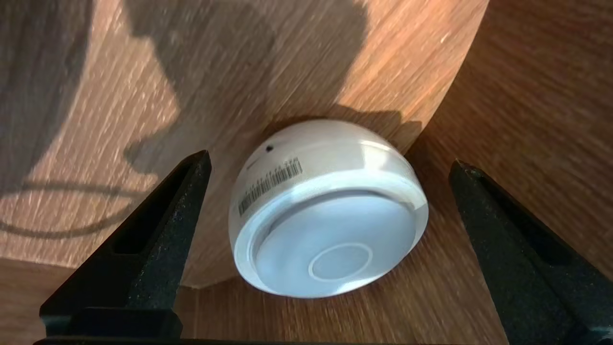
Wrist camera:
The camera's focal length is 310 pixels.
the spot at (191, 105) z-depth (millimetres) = 133
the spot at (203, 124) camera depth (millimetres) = 141
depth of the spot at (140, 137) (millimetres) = 139
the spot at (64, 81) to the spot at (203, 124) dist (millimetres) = 52
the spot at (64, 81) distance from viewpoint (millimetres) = 117
